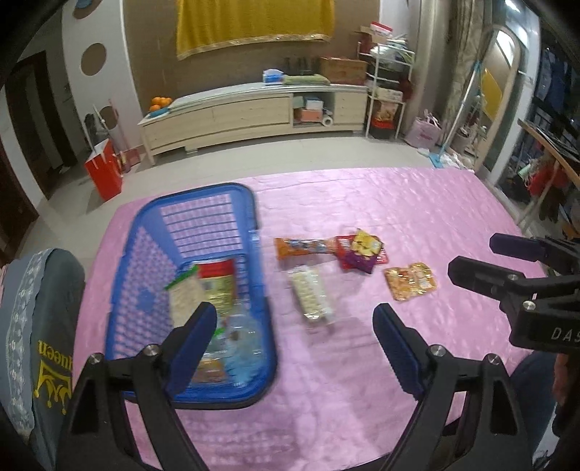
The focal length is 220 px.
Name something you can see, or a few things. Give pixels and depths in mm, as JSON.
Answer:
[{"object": "flat orange-gold pouch", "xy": [409, 281], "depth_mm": 321}, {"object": "blue basket", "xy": [145, 224], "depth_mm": 258}, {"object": "orange packet", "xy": [300, 248], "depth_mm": 339}, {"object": "pink tablecloth", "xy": [417, 203], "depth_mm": 444}]

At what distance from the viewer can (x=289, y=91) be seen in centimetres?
121.3

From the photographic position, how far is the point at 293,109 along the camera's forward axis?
136.9cm

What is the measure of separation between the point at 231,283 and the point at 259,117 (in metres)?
1.378

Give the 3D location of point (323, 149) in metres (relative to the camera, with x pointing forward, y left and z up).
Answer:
(1.403, -0.201, 0.634)

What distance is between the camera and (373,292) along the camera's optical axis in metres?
0.315

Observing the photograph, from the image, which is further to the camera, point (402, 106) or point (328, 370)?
point (402, 106)

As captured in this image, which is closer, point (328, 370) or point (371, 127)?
point (328, 370)

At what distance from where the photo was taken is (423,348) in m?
0.068

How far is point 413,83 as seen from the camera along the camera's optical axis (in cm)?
119.8

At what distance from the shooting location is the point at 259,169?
125.4cm

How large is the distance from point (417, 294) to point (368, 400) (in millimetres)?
180

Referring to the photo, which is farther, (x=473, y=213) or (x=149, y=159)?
(x=149, y=159)

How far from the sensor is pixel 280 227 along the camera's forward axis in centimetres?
39.7

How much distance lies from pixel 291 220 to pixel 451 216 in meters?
0.375

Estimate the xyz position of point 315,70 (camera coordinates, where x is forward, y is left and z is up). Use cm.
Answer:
(136.5, -17.2, 136.6)

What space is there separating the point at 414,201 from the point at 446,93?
66.88 inches

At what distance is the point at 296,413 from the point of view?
213 mm
